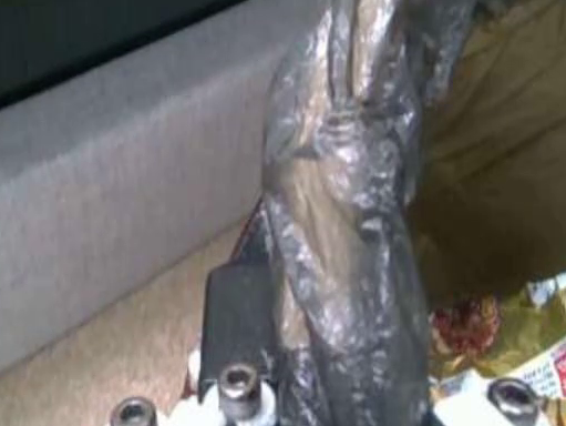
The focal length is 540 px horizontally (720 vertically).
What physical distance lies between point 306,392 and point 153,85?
12.72 inches

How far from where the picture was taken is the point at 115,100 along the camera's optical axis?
14.85 inches

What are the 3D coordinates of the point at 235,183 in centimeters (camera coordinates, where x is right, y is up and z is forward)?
(-4.6, 2.0, 50.2)

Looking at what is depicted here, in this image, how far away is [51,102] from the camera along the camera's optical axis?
360 mm

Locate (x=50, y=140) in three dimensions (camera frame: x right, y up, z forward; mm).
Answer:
(-157, 37, 351)

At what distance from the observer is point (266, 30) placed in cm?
45.1

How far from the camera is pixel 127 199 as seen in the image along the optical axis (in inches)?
16.25

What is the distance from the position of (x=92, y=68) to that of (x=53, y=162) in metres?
0.064

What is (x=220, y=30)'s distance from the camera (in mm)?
433

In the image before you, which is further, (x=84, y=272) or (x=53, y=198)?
(x=84, y=272)

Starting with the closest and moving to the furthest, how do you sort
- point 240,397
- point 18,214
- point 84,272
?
1. point 240,397
2. point 18,214
3. point 84,272

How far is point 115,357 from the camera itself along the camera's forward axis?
1.545 ft

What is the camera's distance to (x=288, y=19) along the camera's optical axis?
1.523 ft

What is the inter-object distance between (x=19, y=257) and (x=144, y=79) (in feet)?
0.435

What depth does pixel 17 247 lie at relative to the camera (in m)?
0.365

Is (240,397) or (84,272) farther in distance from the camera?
(84,272)

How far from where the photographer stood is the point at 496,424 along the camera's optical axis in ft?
0.294

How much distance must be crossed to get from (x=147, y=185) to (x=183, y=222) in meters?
0.071

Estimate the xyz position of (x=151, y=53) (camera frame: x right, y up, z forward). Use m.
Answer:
(-0.100, 0.089, 0.400)

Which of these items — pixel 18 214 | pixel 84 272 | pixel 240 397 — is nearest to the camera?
pixel 240 397

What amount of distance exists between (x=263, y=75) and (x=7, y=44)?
19.4cm

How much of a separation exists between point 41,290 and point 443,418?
0.384 m
